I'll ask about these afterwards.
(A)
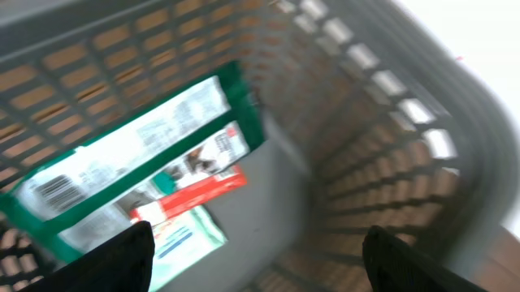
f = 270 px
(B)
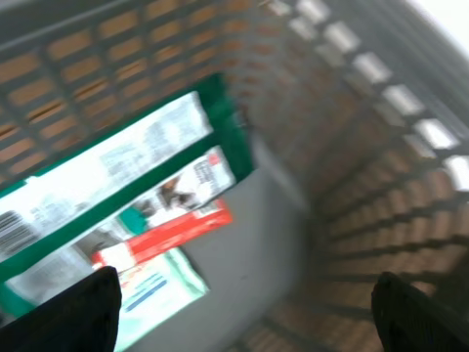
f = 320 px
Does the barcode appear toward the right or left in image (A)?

Left

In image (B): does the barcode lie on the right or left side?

Left

